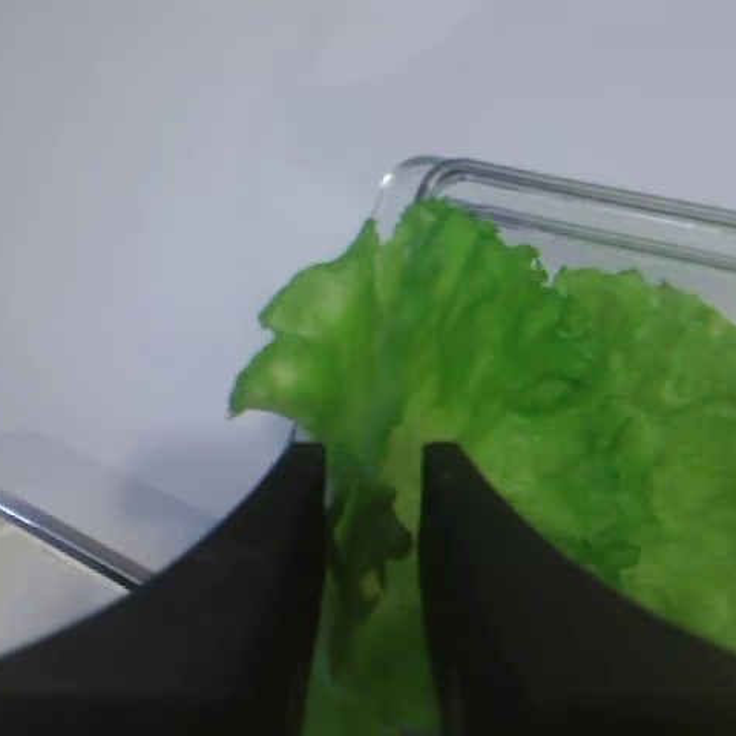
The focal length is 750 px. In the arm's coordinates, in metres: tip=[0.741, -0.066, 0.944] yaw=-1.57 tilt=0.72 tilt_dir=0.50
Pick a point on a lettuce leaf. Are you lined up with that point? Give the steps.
Lettuce leaf: at (638, 425)
Spot straight below the gripper: (372, 498)
Offset right in the picture ≈ 0.039 m
Offset up in the picture ≈ 0.019 m
Picture right, in the arm's axes = (cos(yaw), sin(yaw)) = (cos(-1.57), sin(-1.57)) = (0.001, -1.000)
Picture up, in the arm's axes = (-sin(yaw), cos(yaw)) = (1.000, 0.001)
Move = offset right * picture right + offset up * picture up = 0.039 * (0.001, -1.000) + 0.019 * (1.000, 0.001) = (0.019, -0.039) m
Goal = tip + move = (0.741, -0.066) + (0.019, -0.039) = (0.760, -0.105) m
Distance to move = sqrt(0.019^2 + (-0.039)^2) = 0.043 m
Lined up (within 0.02 m)? 0.043 >= 0.02, so no
